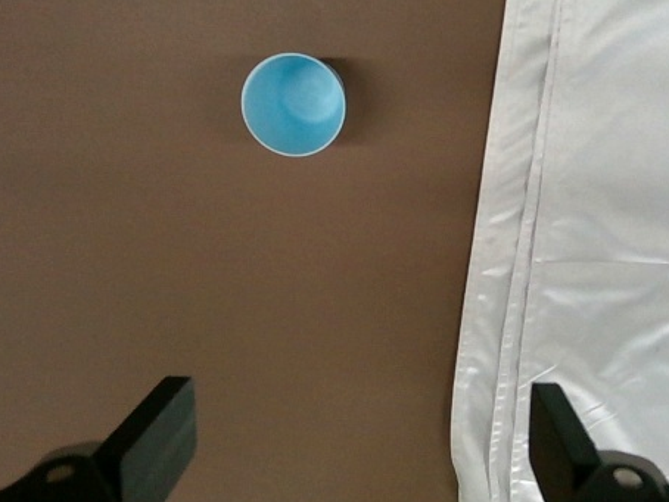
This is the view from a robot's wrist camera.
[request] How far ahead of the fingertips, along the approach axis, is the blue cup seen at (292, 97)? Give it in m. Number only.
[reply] 0.342
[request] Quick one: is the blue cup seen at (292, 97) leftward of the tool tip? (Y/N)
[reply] Y.
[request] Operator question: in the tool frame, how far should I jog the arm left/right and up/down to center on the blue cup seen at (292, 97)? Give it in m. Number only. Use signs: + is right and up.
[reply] -0.083, 0.115
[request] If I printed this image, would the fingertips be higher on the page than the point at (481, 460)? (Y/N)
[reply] Y.
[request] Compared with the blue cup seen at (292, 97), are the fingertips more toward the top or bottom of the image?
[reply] Bottom.
